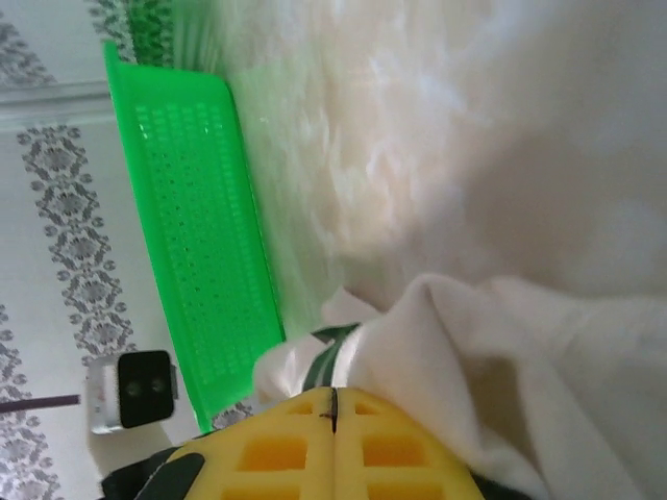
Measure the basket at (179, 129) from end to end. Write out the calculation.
True span ≈ 30.3 cm
Endpoints: (165, 69), (242, 397)
Span in the image = √((242 - 165)² + (397 - 69)²) = 337 px
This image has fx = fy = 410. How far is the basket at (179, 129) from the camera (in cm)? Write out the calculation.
Depth = focal length × true span / span in the image = 410 × 30.3 / 337 = 36.9 cm
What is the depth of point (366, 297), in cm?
19.9
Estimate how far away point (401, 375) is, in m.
0.09
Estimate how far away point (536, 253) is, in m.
0.10
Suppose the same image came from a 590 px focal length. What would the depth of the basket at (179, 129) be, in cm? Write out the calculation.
Depth = focal length × true span / span in the image = 590 × 30.3 / 337 = 53.0 cm
